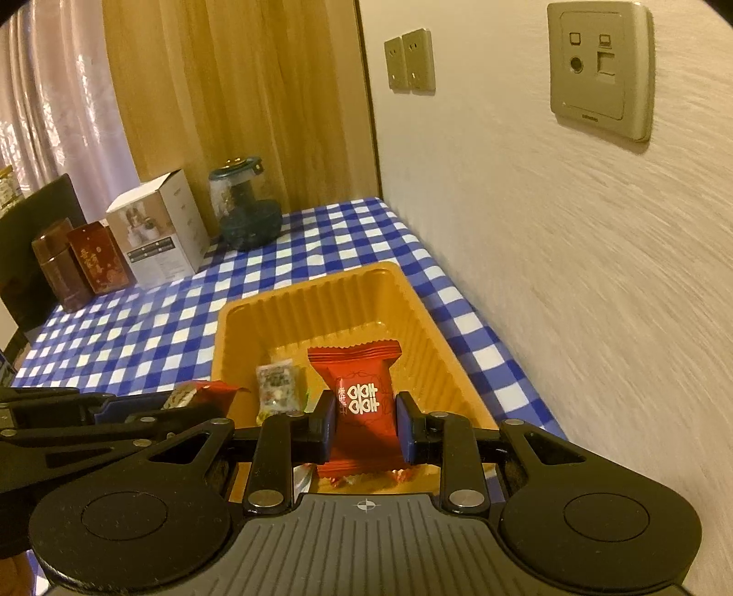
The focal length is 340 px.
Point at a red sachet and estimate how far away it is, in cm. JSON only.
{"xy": [365, 445], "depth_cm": 13.0}
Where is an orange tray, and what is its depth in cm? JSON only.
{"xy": [370, 303], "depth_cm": 41.3}
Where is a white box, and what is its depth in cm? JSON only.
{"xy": [156, 224], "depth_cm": 51.6}
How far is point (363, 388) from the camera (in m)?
0.140
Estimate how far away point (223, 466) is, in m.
0.074
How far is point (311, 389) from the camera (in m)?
0.355
